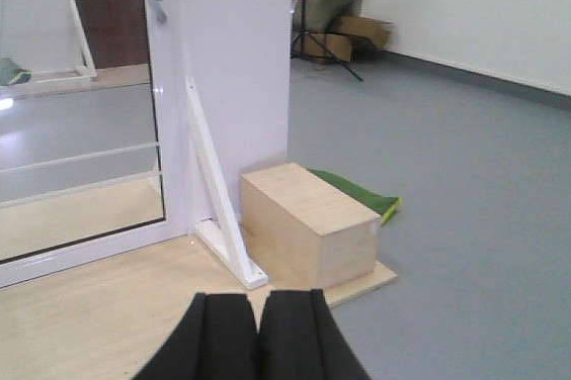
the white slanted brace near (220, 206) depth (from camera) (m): 1.58
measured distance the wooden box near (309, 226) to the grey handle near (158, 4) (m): 0.78
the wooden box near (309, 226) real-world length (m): 0.54
